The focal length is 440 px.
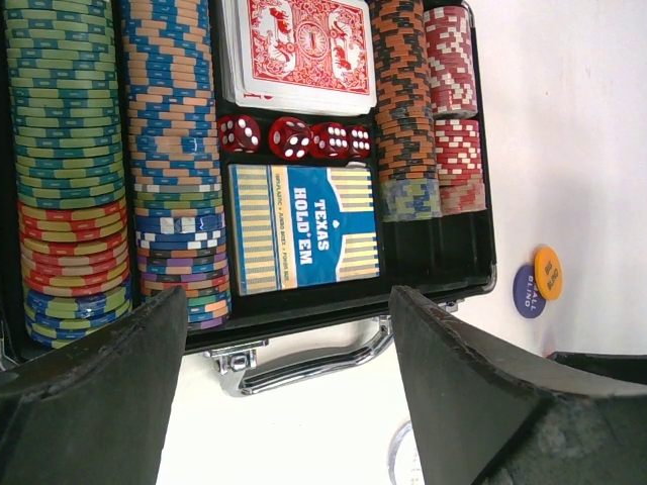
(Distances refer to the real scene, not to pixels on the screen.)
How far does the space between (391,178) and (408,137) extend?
2.5 centimetres

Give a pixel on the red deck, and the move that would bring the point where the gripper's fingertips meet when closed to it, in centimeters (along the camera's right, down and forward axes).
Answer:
[299, 45], offset (-0.1, -12.4, 8.5)

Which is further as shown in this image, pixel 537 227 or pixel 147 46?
pixel 537 227

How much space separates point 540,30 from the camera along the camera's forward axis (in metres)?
0.435

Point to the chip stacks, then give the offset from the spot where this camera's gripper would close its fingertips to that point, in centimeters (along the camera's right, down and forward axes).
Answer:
(65, 152), offset (-8.4, -5.2, 0.5)

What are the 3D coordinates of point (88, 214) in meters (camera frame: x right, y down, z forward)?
(-0.089, -0.010, 0.158)

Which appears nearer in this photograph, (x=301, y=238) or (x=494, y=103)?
(x=301, y=238)

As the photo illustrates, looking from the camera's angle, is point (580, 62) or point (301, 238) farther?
point (580, 62)

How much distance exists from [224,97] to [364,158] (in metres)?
0.092

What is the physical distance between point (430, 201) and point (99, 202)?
0.179 metres

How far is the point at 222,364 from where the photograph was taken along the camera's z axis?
199 mm

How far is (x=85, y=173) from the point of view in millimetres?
157

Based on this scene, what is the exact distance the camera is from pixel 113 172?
0.168 metres

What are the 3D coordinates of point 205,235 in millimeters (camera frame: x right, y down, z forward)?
(-50, -3, 182)

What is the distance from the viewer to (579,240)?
457 mm

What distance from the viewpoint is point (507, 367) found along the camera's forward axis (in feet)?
0.262

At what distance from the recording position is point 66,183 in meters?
0.154

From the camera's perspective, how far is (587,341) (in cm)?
45.6

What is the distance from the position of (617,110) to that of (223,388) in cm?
54.5
